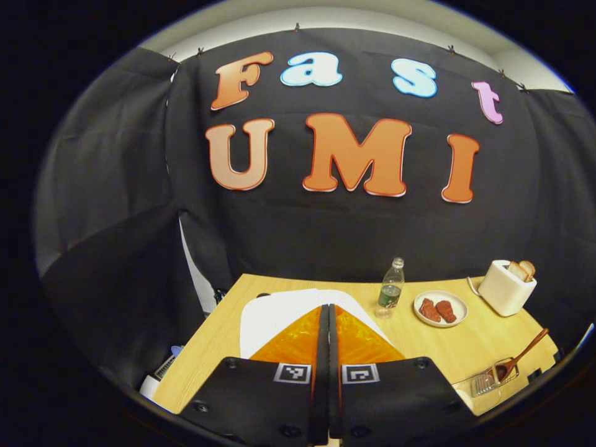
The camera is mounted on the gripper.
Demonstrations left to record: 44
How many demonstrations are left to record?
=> 44 demonstrations
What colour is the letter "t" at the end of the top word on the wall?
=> The letter "t" is pink.
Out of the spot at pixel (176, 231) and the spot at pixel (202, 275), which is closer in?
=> spot at pixel (176, 231)
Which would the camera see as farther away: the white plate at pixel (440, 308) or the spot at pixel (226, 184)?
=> spot at pixel (226, 184)
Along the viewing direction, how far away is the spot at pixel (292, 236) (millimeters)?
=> 724
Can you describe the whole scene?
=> A gripper with orange fingers reaches over a light wooden table holding a bottle, a plate of food, a toaster with bread and a wooden-handled utensil. Behind the table, a black cloth backdrop carries large cut-out letters.
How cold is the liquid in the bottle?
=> The photo can't show how cold the liquid is, so I can't tell.
